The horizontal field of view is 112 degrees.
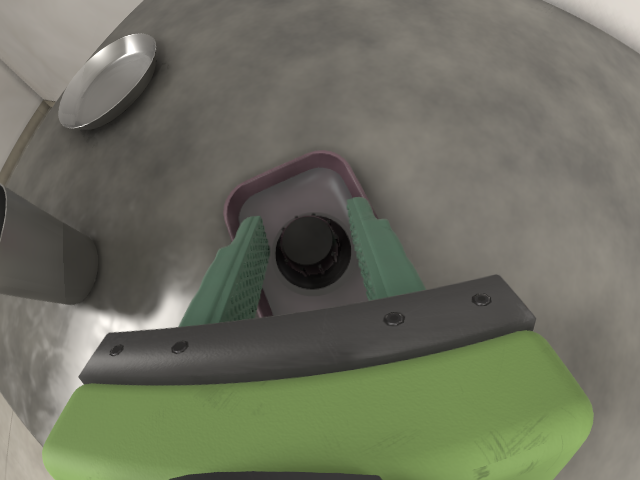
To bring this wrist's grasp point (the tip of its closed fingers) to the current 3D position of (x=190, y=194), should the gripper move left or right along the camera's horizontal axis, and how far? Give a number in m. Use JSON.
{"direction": "left", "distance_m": 0.090}

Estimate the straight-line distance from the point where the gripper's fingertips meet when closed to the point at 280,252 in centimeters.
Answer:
2.5

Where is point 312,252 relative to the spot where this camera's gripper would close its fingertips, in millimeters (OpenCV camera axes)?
(3, 14, -14)

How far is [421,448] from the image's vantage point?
0.128ft

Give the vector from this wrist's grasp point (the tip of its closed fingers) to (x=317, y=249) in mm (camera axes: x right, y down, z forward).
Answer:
(6, 13, -14)

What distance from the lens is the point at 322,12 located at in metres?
0.282

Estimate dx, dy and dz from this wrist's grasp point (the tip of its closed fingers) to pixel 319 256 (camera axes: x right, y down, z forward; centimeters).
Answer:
(0.7, 1.6, -1.5)

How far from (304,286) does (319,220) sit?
4.1cm

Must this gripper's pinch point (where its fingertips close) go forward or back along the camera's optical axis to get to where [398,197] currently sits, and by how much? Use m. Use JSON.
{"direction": "forward", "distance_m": 0.027}

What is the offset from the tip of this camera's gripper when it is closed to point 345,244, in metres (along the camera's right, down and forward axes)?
(0.022, 0.010, 0.008)

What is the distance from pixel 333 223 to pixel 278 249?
3.7 cm

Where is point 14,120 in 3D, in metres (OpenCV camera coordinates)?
(-1.911, -0.747, 1.309)

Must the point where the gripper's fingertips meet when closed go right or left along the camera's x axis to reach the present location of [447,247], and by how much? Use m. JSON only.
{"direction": "right", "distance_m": 0.089}

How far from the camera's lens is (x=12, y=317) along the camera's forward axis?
22.0 centimetres

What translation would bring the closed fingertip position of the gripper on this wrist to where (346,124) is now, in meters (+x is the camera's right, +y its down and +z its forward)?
(0.027, -0.079, 0.048)

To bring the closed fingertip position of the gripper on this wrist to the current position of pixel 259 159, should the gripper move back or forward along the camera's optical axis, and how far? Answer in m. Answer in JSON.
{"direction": "forward", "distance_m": 0.047}

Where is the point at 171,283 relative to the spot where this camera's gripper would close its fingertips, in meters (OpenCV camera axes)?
(-0.097, 0.038, 0.026)

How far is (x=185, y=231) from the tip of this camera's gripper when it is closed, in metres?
0.097

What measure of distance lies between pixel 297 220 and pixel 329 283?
0.136ft

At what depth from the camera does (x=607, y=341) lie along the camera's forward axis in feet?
0.536
